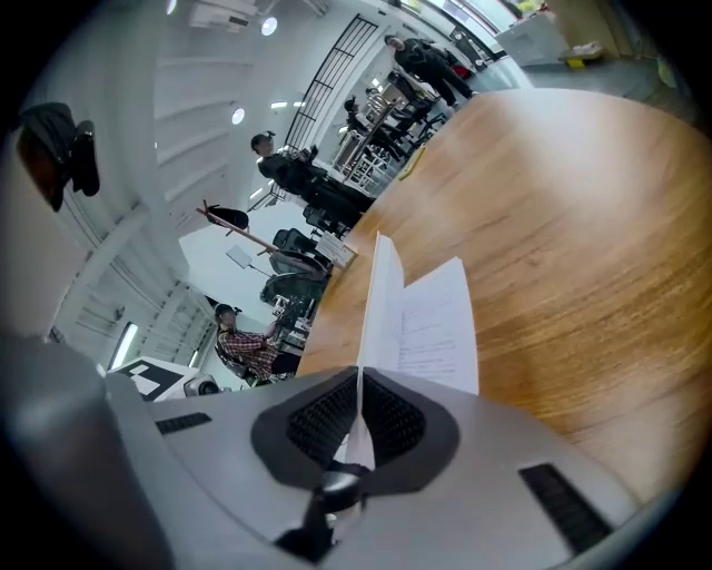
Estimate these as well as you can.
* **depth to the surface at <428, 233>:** 271 millimetres
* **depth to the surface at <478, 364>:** 115 millimetres
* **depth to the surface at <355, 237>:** 756 millimetres
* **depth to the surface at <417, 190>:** 394 millimetres
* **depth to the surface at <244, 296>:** 2861 millimetres
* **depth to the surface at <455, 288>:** 174 millimetres
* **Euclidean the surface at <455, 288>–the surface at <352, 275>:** 388 millimetres
